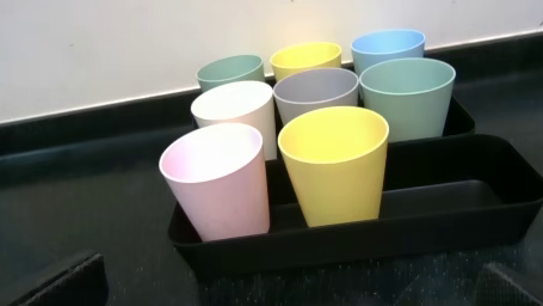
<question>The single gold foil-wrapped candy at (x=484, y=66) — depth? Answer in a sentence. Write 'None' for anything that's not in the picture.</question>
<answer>None</answer>
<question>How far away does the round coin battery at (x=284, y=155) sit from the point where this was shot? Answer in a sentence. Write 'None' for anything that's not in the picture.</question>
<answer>None</answer>
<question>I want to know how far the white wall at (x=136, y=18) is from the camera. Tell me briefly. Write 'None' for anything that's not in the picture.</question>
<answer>Roughly 19.5 in.</answer>
